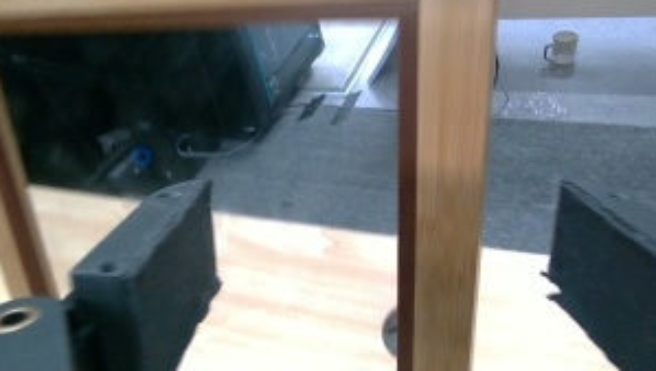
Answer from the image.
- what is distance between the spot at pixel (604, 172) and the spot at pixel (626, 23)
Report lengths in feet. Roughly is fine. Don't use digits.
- three feet
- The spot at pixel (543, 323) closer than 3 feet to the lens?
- yes
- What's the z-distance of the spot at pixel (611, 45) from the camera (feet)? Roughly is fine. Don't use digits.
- six feet
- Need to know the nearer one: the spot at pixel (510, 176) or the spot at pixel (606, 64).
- the spot at pixel (510, 176)
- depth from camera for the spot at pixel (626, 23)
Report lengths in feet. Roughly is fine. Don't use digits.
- six feet
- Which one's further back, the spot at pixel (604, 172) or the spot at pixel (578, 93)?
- the spot at pixel (578, 93)
